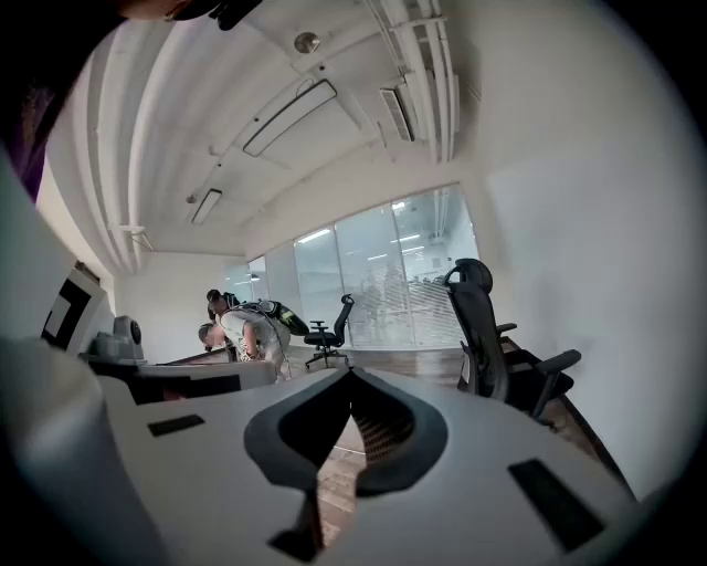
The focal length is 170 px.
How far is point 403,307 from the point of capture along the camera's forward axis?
2.474 metres

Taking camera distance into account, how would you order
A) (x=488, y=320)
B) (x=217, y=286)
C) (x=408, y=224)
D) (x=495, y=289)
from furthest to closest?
(x=217, y=286), (x=408, y=224), (x=495, y=289), (x=488, y=320)

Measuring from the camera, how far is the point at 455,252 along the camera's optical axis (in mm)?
2111

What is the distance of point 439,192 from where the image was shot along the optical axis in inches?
84.84

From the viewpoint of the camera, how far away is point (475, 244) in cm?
197.8

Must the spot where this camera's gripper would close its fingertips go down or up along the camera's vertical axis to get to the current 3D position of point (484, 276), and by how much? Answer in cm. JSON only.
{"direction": "up", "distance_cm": 7.8}

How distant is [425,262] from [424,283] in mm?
307

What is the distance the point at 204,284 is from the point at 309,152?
3.908 metres

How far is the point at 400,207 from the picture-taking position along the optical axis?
2439 millimetres

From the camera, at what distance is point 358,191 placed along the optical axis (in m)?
2.716

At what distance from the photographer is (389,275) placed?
2.558 m

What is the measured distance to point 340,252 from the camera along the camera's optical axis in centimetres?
294.9

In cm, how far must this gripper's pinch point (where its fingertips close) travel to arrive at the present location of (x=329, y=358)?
273.6

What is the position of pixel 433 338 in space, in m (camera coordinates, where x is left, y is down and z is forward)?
(-1.191, 0.835, 2.277)

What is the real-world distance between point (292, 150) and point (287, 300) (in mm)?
2952

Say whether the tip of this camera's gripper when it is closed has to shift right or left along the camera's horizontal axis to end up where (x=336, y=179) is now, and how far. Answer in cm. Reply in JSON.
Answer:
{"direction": "left", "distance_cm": 32.2}

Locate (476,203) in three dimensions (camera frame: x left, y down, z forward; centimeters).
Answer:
(-172.3, -110.4, 189.8)

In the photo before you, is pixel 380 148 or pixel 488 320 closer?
pixel 488 320

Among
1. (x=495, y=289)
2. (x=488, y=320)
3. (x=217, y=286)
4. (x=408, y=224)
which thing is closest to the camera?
(x=488, y=320)

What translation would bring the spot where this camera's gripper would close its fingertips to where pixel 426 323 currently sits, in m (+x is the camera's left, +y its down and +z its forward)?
(-1.094, 0.549, 2.211)

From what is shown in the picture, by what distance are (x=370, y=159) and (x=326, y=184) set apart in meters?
0.975

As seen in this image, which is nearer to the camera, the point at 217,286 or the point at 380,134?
the point at 380,134

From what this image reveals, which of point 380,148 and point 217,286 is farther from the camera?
point 217,286

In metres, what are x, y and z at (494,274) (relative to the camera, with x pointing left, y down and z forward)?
(-1.887, -0.108, 1.848)

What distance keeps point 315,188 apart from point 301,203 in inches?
18.32

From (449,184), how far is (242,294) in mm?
5313

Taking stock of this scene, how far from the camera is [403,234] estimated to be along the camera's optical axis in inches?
96.06
